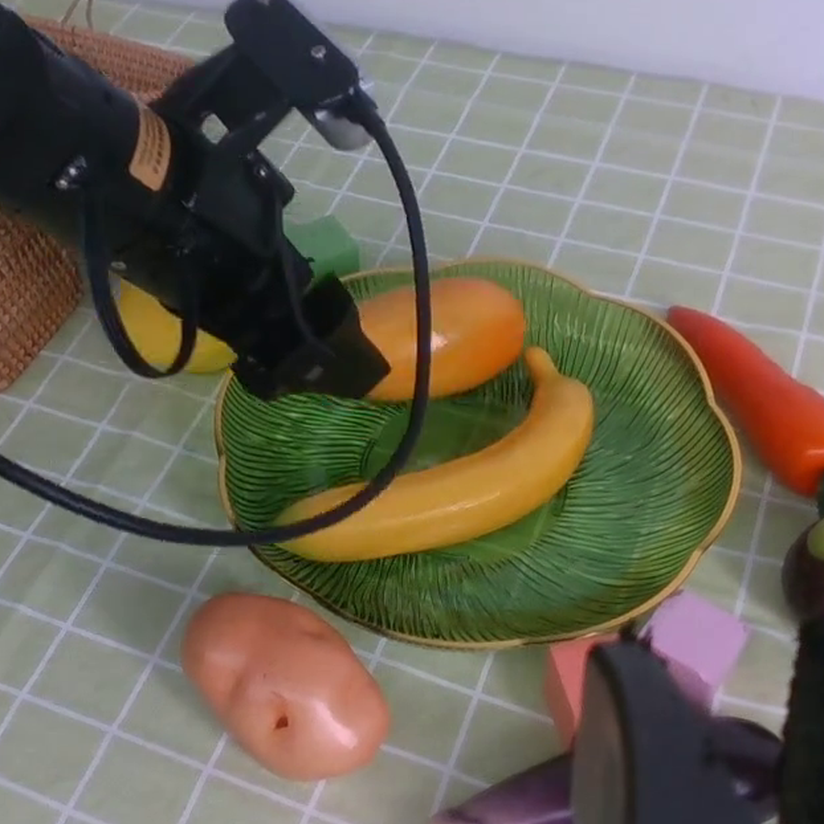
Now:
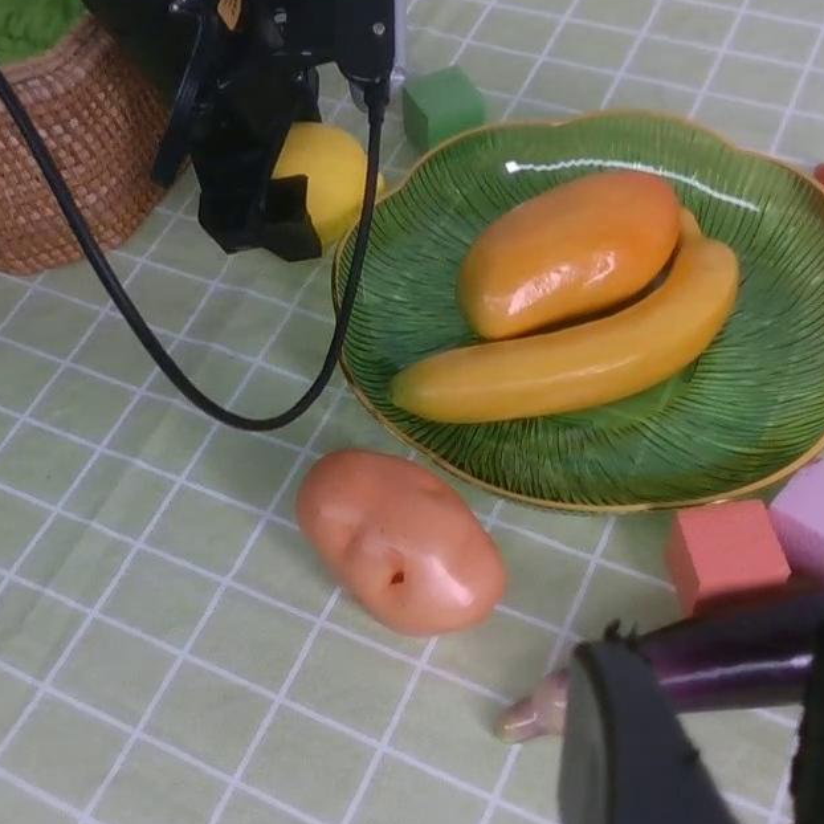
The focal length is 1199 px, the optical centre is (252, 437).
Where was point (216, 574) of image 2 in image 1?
[102, 723]
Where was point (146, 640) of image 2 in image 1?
[30, 795]
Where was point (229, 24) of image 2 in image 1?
moved
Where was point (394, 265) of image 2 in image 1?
[276, 405]
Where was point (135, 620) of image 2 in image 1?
[18, 776]
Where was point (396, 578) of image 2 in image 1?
[281, 723]
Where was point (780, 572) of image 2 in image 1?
hidden
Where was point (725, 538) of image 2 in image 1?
hidden
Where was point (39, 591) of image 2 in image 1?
out of view
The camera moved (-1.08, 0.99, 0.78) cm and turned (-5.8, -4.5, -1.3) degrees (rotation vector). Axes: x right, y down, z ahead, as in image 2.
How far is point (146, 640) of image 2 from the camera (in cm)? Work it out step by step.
In image 1: (30, 795)
Lens distortion: small
Corrected for the turn = (30, 795) rotated by (5.8, 4.5, 1.3) degrees = (124, 659)
Shift in x = 124 - 146 = -22 px
Pixels from centre = 124 - 252 = -128 px
Depth = (focal length * move right - pixels from centre * move ahead) / shift = (1199 * (-1.08) - (-128) * 0.78) / (-22) = (-1294.92 - (-99.84)) / (-22) = -1195.08 / (-22) = 54.3 cm
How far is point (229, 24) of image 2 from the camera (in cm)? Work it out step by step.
In image 1: it moved, so can't triangulate
Estimated depth ~ 52.2 cm
